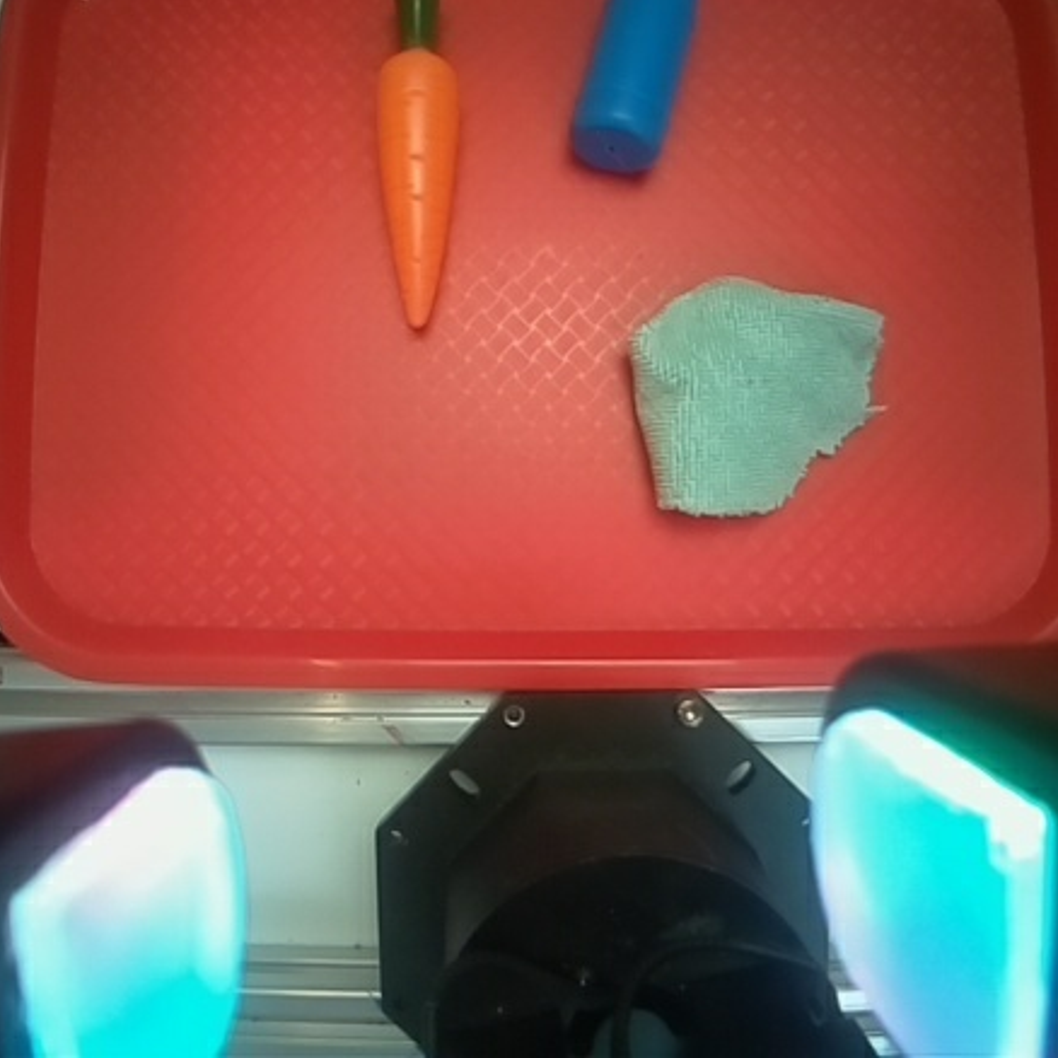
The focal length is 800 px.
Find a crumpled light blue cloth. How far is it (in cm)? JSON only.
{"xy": [747, 392], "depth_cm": 29.3}
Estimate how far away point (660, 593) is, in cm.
29.9
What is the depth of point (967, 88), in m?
0.311
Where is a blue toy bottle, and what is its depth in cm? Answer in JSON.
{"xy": [636, 51], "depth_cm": 27.6}
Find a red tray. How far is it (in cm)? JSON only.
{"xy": [286, 554], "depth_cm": 29.4}
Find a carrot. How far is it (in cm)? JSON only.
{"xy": [416, 150], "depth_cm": 28.4}
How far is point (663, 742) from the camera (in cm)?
28.2
